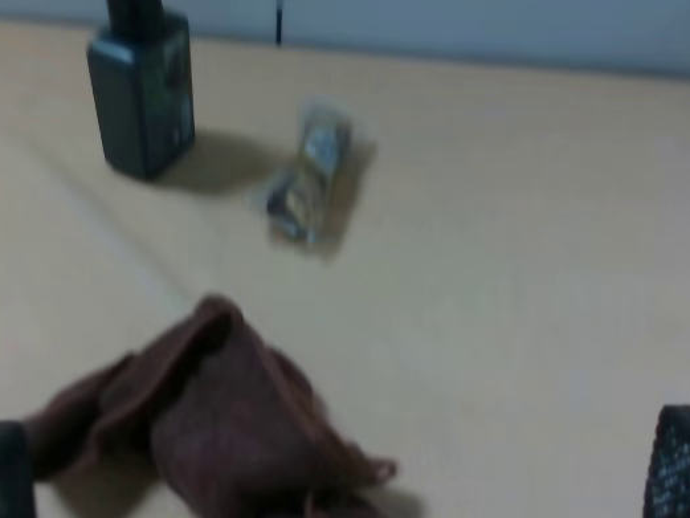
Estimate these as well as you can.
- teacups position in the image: no teacups visible
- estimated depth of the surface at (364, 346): 0.47 m
